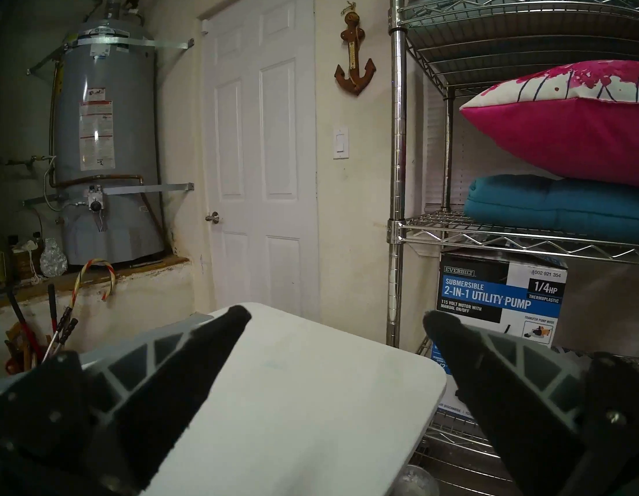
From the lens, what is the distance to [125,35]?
1.351m

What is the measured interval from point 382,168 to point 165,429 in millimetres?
1016

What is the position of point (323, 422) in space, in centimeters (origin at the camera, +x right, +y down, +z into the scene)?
(0.3, 19.7, 30.5)

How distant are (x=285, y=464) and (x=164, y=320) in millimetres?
1679

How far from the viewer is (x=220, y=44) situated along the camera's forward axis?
138.6cm

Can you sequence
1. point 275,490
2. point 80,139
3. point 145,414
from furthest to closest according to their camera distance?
point 80,139, point 275,490, point 145,414

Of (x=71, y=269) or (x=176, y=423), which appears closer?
(x=176, y=423)

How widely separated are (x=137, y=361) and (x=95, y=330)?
5.647ft

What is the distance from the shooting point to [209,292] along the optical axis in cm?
175.8

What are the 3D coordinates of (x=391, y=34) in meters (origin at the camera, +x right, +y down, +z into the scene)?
(0.115, -0.352, 0.422)

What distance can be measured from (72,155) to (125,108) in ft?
1.292

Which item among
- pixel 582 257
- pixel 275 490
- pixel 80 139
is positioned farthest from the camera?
pixel 80 139

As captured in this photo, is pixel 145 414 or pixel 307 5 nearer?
pixel 145 414

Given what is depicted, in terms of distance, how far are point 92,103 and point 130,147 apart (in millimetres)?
318

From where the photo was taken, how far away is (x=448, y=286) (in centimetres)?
48.1

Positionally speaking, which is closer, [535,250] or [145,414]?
[145,414]

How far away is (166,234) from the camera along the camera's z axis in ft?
6.176

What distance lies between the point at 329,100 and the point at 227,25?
842 millimetres

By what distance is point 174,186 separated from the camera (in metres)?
1.642

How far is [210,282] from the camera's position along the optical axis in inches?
68.82

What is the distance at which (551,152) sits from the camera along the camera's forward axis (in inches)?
13.03

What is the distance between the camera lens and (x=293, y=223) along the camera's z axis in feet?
4.246

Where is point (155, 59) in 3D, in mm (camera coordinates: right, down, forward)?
(-1098, -1240, 1670)
